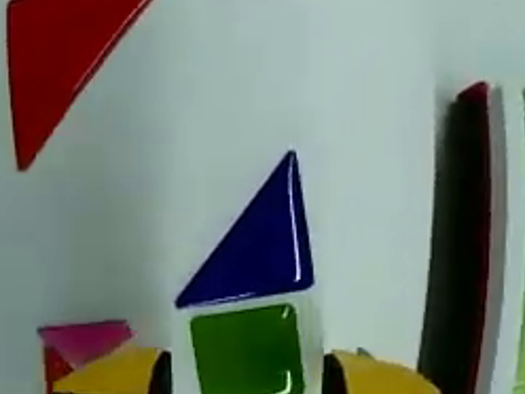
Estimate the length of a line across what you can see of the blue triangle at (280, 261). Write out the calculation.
Actual size ≈ 3.0 cm
Edges: (233, 226), (311, 285)
Size in the image = √((311 - 233)² + (285 - 226)²) = 98 px
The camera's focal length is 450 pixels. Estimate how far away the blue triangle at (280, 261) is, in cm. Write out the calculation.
Distance = focal length · actual size / size in the image = 450 · 3.0 / 98 = 13.8 cm
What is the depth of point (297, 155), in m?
0.14
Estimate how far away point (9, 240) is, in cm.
12.4
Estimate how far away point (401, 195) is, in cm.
14.0
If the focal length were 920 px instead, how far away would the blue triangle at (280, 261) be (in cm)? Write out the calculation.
Distance = focal length · actual size / size in the image = 920 · 3.0 / 98 = 28.2 cm
